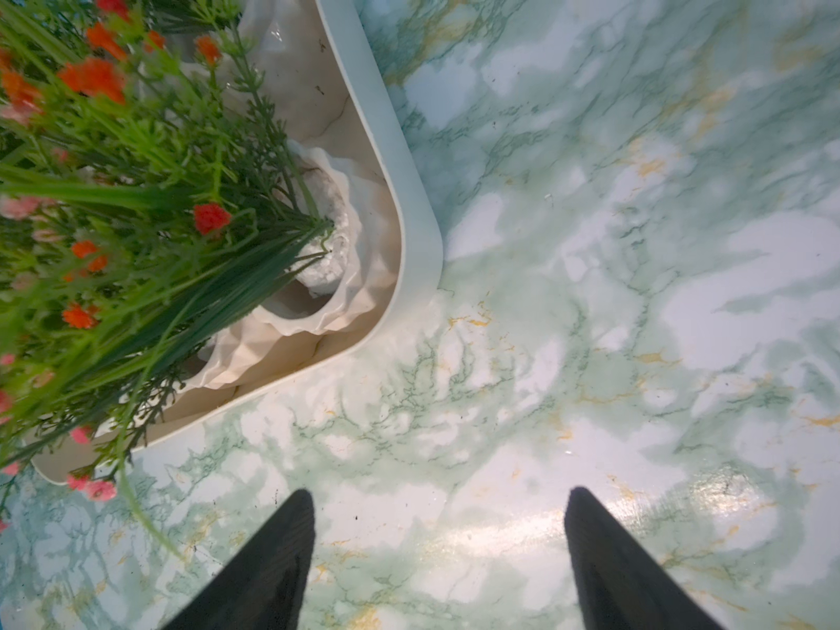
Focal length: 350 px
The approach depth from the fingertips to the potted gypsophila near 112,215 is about 4.4 centimeters.
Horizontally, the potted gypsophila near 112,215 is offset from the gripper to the left.
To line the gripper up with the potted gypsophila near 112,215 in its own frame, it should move 9.8 centimeters to the left and 6.4 centimeters up.
